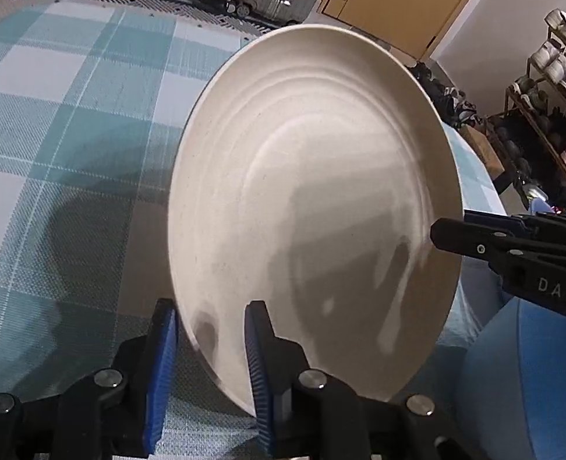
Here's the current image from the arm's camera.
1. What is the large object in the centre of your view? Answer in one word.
Plate
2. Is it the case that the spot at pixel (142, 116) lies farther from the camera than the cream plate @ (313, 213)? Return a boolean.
True
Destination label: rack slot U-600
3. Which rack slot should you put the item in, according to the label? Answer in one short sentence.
The item should go in rack slot U-600.
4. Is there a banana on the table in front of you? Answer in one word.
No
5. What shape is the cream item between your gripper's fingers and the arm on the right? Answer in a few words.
Round, looking oval when tilted
